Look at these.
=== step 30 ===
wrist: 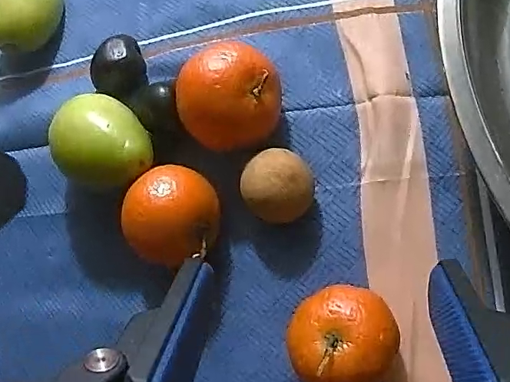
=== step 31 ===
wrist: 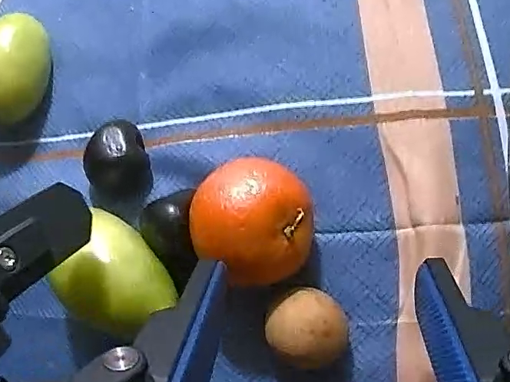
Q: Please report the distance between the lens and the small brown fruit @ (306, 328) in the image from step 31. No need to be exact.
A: ~13cm
